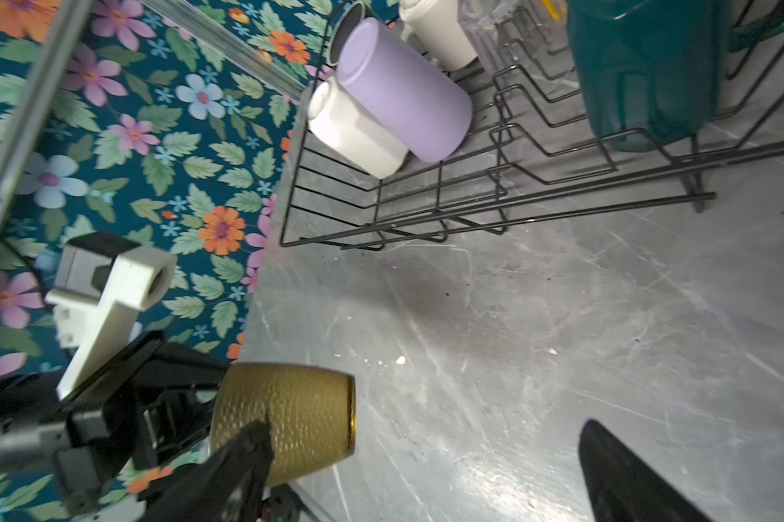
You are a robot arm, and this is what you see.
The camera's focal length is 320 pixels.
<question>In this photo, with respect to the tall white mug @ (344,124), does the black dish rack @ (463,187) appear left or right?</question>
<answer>Right.</answer>
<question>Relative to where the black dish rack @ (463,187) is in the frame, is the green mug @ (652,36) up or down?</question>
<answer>Up.</answer>
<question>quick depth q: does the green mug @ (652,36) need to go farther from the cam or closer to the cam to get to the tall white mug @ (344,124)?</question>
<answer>Farther.</answer>
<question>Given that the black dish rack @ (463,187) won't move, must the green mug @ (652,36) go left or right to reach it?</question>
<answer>Left.</answer>
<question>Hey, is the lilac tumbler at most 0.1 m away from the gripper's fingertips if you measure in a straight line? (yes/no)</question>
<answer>No.</answer>
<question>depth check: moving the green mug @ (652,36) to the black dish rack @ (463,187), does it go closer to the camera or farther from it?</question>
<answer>Farther.</answer>
